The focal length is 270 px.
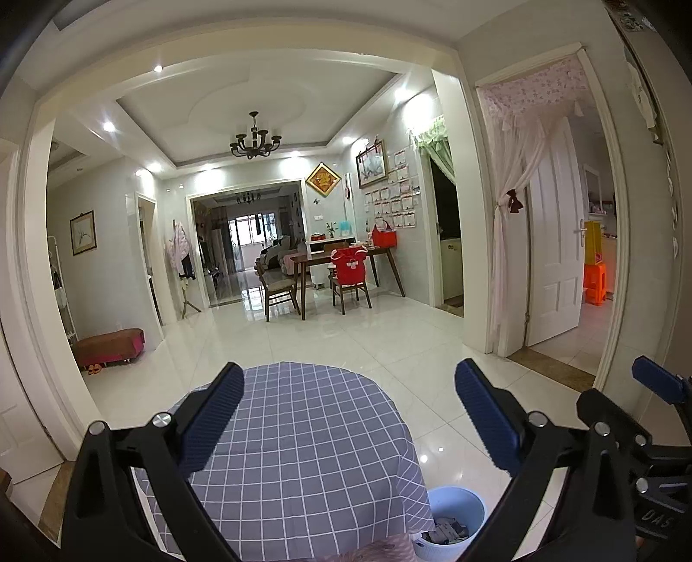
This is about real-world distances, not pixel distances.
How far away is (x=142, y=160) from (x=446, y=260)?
430.4cm

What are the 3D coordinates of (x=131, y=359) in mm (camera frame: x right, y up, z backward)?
(-2640, -862, -2357)

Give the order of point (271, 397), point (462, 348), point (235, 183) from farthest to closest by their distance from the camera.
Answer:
1. point (235, 183)
2. point (462, 348)
3. point (271, 397)

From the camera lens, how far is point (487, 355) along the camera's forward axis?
180.3 centimetres

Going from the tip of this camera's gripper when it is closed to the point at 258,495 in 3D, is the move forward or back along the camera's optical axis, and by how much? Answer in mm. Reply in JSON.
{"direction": "forward", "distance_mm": 164}

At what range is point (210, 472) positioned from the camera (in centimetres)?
33.0

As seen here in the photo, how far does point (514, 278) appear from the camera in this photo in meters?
1.61

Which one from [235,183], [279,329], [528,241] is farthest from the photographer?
[235,183]

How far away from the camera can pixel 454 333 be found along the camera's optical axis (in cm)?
228.9

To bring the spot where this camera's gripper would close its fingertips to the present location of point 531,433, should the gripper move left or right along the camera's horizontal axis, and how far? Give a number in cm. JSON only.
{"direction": "right", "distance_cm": 5.6}

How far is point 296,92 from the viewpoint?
2.27 metres

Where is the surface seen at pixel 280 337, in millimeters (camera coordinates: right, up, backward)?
(-720, -517, -2733)

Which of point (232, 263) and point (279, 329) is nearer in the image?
point (279, 329)

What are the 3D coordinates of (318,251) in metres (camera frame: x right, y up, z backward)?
(-0.483, 0.613, -4.336)

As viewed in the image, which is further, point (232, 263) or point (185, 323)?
point (232, 263)

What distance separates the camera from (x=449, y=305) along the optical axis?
9.764ft

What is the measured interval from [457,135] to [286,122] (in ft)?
8.21

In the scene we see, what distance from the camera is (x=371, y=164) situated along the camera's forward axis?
144.05 inches

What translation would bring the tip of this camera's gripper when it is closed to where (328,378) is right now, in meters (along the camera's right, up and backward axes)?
(-0.050, -0.186, -0.500)

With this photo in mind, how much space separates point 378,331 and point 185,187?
4.03m

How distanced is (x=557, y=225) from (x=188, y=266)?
16.147 feet

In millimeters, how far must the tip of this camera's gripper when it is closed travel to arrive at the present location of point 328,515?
302

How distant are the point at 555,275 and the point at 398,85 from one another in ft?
7.67

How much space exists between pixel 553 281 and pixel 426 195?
1.66 metres

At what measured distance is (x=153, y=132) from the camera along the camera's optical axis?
6.919 ft

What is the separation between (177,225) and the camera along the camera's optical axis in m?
3.67
